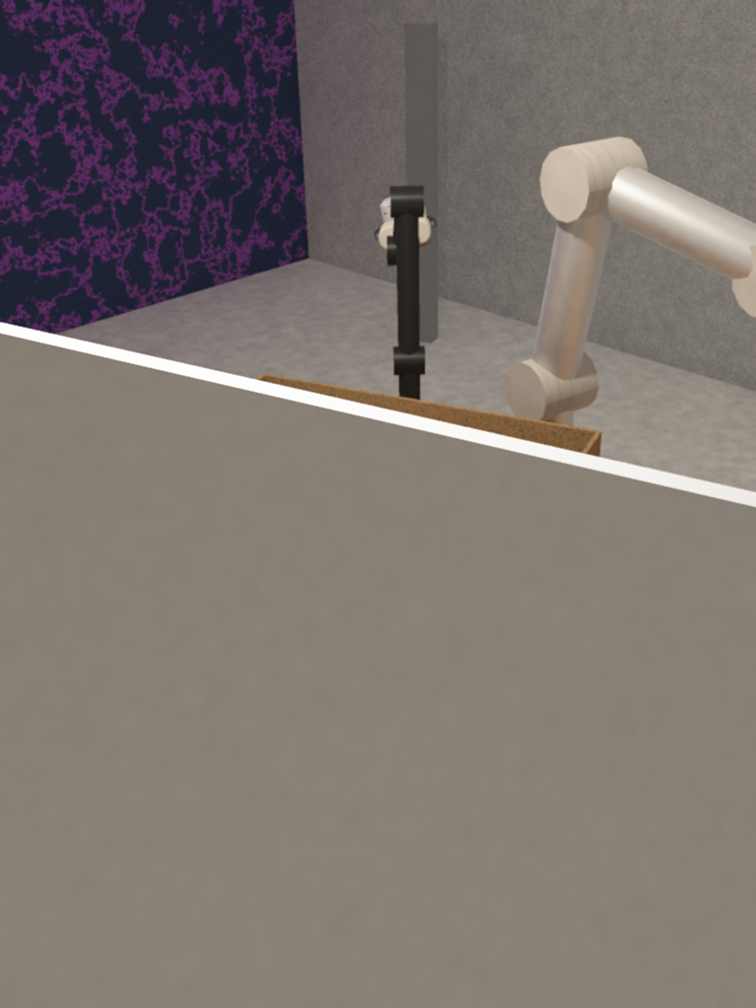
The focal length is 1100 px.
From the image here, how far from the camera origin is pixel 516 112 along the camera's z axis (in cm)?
479.5

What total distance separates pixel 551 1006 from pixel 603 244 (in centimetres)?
107.2

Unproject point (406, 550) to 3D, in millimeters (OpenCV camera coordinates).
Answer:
(23, 39, 924)

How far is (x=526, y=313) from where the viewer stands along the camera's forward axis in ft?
16.957

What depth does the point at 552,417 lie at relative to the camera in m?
1.836

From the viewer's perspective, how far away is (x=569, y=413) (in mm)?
1848

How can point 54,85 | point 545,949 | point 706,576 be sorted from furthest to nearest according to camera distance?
1. point 54,85
2. point 545,949
3. point 706,576

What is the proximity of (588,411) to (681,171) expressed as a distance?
3.322 feet

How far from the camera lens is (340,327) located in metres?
5.207

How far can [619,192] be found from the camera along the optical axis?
1.583 meters

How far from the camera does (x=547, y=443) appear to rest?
67.86 inches

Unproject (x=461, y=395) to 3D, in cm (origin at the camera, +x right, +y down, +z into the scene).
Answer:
(33.8, -44.2, 448.4)

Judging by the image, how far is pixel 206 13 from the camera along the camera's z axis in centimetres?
521.4

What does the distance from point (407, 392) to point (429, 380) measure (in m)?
2.657

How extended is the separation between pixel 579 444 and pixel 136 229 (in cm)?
412.6

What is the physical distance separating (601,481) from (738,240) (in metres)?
0.894

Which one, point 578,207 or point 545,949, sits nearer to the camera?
point 545,949

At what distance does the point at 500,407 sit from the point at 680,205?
9.225 ft

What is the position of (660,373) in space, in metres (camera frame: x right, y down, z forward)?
(1.182, -0.547, 4.623)

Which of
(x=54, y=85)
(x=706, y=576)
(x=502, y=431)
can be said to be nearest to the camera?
(x=706, y=576)

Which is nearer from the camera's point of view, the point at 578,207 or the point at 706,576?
the point at 706,576

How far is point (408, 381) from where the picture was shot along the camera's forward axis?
1.981m

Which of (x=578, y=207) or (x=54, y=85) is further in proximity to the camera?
(x=54, y=85)
